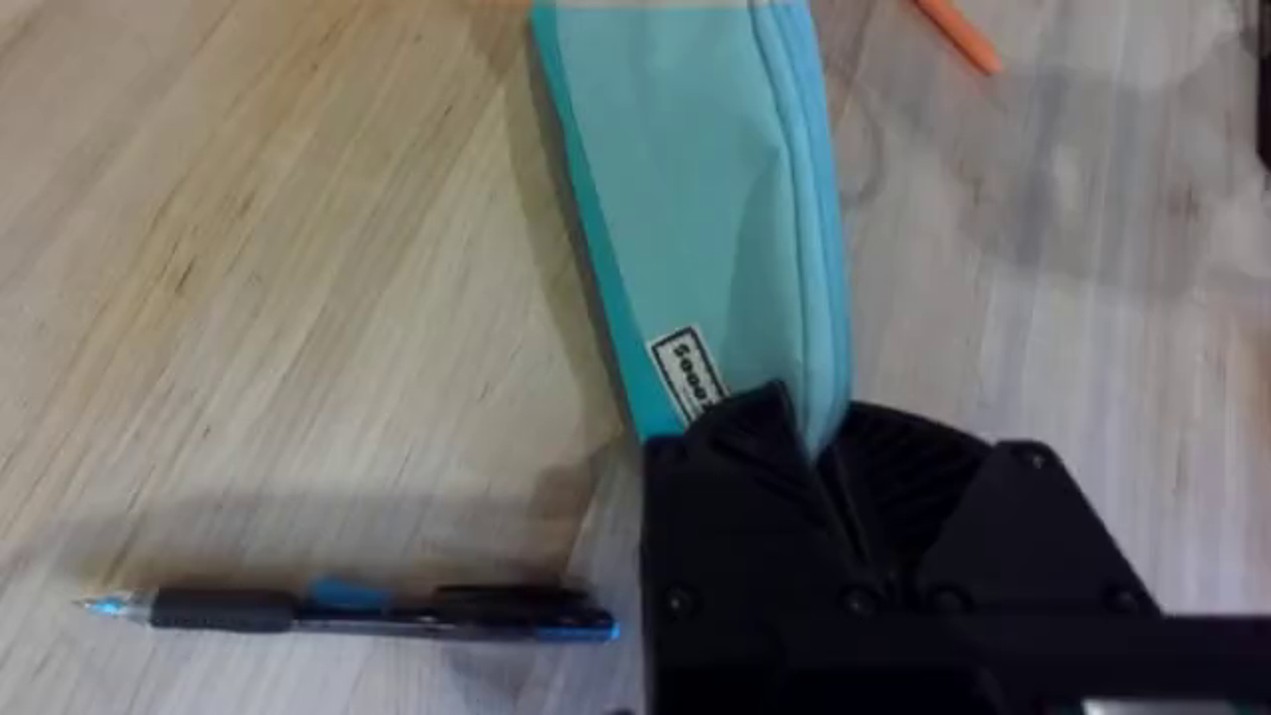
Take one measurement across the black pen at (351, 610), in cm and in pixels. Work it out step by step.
Real span ≈ 14.7 cm
Edges: (80, 605), (610, 615)
Apparent span = √((610 - 80)² + (615 - 605)²) = 530 px
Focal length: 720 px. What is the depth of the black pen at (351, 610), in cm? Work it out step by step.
Distance from the camera = focal length · real span / apparent span = 720 · 14.7 / 530 = 20.0 cm
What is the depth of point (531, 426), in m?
0.247
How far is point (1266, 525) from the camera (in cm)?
33.5
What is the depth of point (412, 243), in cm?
25.5
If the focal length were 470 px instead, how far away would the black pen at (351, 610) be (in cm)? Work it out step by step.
Distance from the camera = focal length · real span / apparent span = 470 · 14.7 / 530 = 13.0 cm
